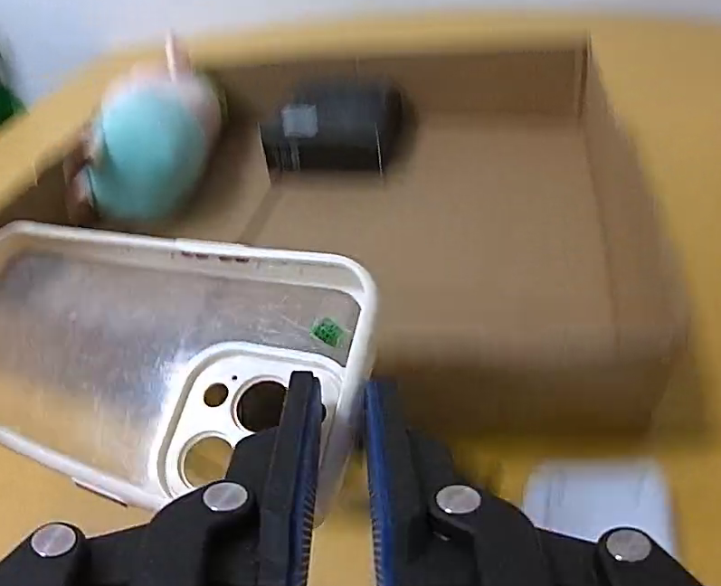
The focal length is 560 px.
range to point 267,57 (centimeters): 50
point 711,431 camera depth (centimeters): 24
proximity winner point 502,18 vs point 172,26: point 502,18
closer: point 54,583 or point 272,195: point 54,583
